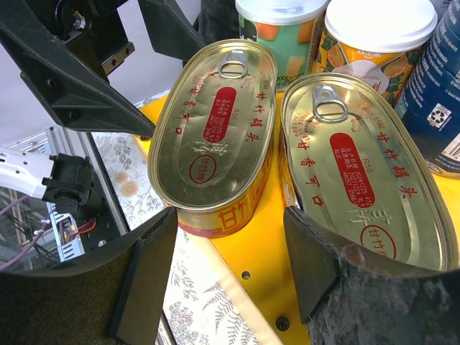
Question: How far must I push the gripper forward so the fingertips line up with the lid at [278, 12]? A rough figure will do. Write numbers in words.
Answer: Thirteen centimetres.

Question: The distance from the gripper fingertips to the blue can at [427, 107] is what? A rough figure will do. Write numbers in words.
Answer: Fourteen centimetres.

Question: How far apart sideways are the gripper tips and the lid at [278, 12], and in what direction? A rough figure will do. Write numbers in words.
Answer: Right: three centimetres.

